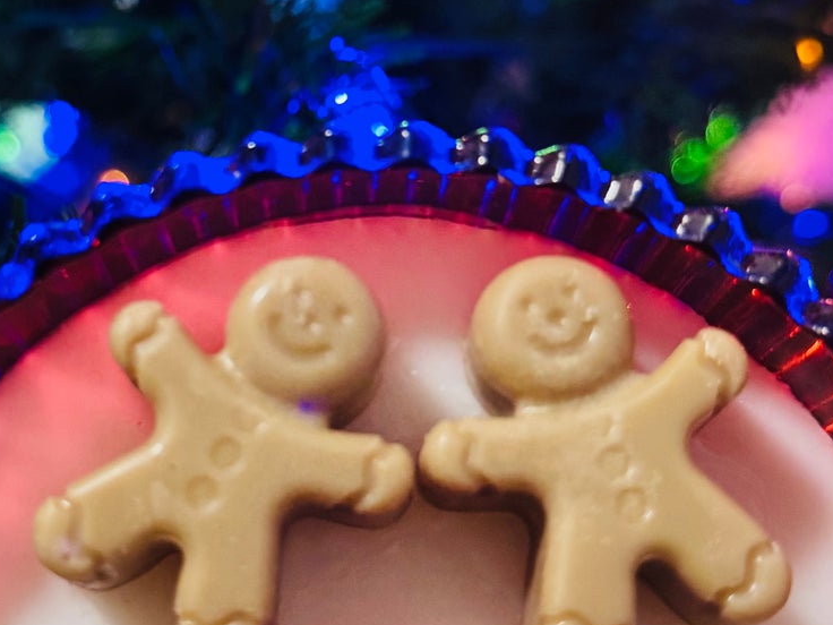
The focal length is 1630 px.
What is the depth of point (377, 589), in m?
0.136
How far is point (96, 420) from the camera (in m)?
0.139
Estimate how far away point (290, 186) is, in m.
0.143
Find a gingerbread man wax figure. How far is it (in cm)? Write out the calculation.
Location: (603, 467)
Endpoints: (512, 270), (698, 619)
Span in the image = sqrt((698 - 512)^2 + (619 - 270)^2) = 395 px
Real span ≈ 3.2 cm
Depth = focal length * real span / span in the image = 1630 * 3.2 / 395 = 13.2 cm
